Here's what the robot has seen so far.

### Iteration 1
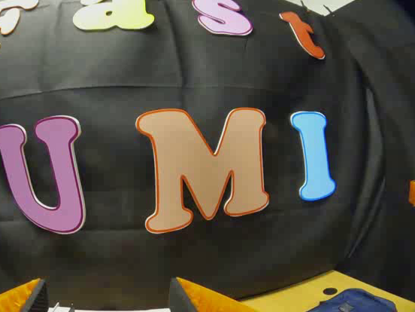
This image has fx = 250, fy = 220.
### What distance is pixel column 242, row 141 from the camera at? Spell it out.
Sixty-two centimetres.

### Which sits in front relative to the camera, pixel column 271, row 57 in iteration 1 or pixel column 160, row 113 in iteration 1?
Pixel column 160, row 113 in iteration 1.


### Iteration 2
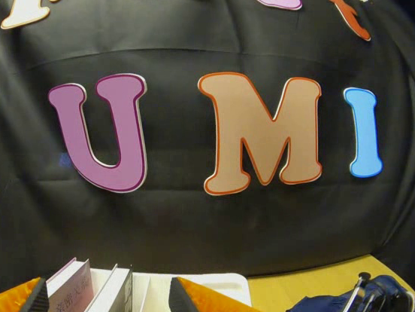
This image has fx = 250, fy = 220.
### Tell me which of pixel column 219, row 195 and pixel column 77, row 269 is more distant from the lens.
Pixel column 219, row 195.


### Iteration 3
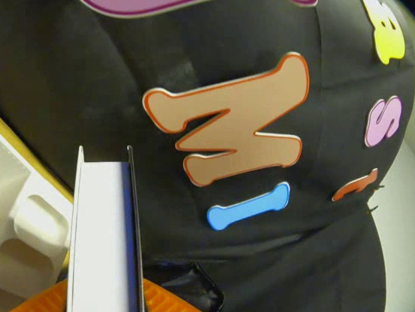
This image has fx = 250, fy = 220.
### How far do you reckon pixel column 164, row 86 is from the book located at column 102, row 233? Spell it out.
Thirty centimetres.

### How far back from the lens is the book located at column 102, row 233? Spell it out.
Eleven centimetres.

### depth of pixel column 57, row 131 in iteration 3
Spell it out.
Thirty-eight centimetres.

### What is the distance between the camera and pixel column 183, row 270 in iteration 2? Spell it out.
Sixty centimetres.


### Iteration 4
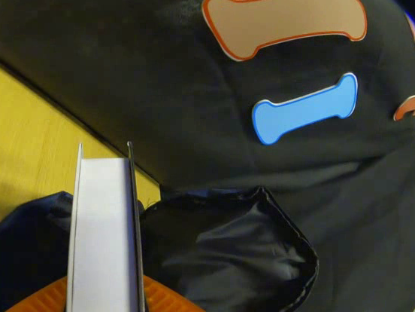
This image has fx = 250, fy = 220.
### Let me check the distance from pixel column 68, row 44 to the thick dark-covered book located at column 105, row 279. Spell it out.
Thirty-one centimetres.

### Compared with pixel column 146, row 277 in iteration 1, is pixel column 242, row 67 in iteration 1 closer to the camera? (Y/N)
N.

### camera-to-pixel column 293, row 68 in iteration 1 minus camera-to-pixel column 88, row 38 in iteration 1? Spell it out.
Twenty-one centimetres.

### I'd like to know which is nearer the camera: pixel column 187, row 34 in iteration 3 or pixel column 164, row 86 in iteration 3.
Pixel column 187, row 34 in iteration 3.

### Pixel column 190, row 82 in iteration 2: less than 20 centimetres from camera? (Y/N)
N.

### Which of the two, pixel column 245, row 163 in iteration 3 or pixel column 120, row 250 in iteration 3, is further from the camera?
Pixel column 245, row 163 in iteration 3.

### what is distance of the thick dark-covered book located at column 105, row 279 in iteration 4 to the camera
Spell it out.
Nine centimetres.

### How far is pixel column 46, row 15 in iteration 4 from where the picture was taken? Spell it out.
Twenty centimetres.

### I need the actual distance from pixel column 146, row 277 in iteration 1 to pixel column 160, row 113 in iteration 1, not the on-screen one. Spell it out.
Forty-six centimetres.

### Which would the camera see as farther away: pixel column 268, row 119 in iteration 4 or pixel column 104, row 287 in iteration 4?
Pixel column 268, row 119 in iteration 4.

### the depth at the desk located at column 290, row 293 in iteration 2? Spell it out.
Fifty-seven centimetres.

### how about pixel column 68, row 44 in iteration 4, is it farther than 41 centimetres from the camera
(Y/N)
N.

